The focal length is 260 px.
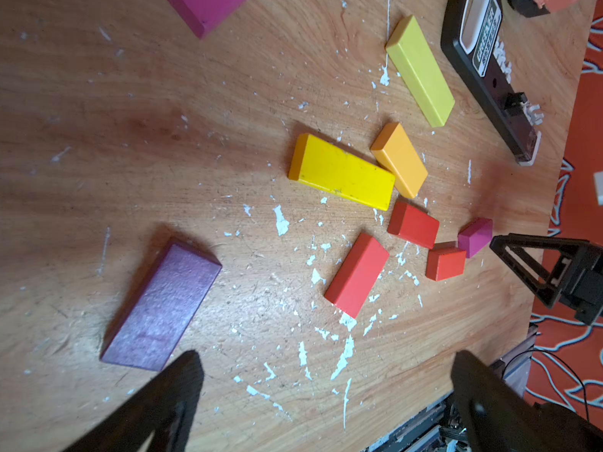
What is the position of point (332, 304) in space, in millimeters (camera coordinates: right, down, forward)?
(27, 61, 216)

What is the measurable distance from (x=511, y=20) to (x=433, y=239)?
0.283m

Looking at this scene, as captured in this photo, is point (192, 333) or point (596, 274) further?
point (596, 274)

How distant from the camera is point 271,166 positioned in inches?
6.59

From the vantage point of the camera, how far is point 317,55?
0.169 meters

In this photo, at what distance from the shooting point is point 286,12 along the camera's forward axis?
0.506ft

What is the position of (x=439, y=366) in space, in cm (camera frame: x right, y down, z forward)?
(18.7, 17.7, 33.5)

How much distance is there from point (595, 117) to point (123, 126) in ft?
2.659

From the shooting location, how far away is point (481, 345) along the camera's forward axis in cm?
40.2

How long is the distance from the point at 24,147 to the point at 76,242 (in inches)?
1.60

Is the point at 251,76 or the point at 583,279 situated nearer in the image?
the point at 251,76

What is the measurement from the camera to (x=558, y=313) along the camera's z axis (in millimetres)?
541

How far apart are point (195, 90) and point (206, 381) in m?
0.162

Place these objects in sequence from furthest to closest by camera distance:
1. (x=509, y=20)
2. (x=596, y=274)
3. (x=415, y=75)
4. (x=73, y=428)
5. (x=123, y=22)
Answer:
1. (x=509, y=20)
2. (x=596, y=274)
3. (x=415, y=75)
4. (x=73, y=428)
5. (x=123, y=22)

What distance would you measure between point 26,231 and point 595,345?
857 millimetres

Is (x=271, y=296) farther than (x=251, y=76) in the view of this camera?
Yes

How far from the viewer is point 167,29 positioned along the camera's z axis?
0.422 feet

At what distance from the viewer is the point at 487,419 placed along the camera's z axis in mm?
72

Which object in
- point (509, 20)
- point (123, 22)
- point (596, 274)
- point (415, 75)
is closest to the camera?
point (123, 22)

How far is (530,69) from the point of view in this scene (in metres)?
0.335

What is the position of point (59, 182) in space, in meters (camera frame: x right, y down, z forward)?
(-0.104, -0.018, 0.121)

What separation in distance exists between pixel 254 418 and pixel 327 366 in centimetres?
6.7

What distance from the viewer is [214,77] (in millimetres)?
142
